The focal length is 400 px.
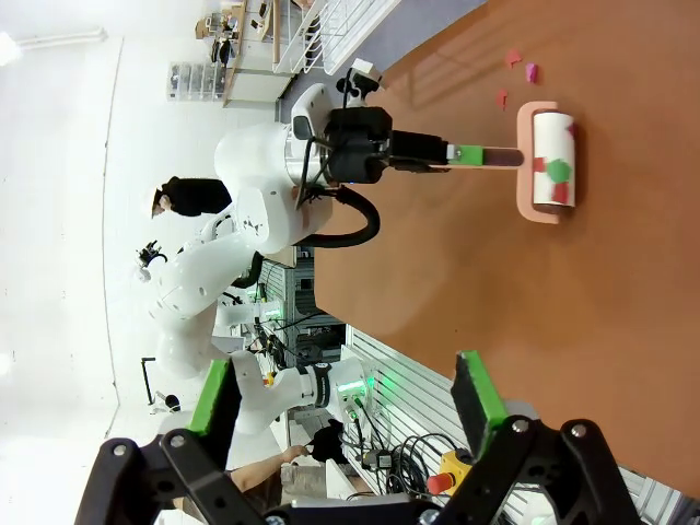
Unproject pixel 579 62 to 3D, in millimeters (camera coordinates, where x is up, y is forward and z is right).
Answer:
(237, 356, 261)

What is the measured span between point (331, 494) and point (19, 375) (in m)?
3.880

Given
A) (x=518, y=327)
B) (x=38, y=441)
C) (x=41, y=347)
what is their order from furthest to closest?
1. (x=41, y=347)
2. (x=38, y=441)
3. (x=518, y=327)

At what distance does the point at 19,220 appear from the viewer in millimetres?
3006

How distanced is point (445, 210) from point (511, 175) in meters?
0.155

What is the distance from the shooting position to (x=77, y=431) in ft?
10.400

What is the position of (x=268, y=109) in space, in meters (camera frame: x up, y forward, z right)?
(1.885, 4.336, -0.966)

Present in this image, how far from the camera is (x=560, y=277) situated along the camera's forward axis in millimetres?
416

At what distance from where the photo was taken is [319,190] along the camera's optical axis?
1.600 ft

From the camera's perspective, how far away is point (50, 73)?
2976mm

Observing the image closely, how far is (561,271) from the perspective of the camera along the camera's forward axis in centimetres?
41.4

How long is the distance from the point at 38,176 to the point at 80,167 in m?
0.493

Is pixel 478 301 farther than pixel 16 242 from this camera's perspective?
No

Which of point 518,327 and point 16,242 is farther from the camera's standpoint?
point 16,242

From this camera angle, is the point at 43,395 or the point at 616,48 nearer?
the point at 616,48

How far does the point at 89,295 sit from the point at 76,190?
3.546ft

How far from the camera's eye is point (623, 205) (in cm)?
33.1

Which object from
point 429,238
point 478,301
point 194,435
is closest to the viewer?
point 194,435

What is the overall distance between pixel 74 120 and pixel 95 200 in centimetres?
91.1

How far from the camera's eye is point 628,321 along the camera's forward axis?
1.079ft

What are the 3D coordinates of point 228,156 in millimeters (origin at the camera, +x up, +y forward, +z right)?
(147, 485, -160)

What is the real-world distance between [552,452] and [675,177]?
335 mm

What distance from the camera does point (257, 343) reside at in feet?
8.925
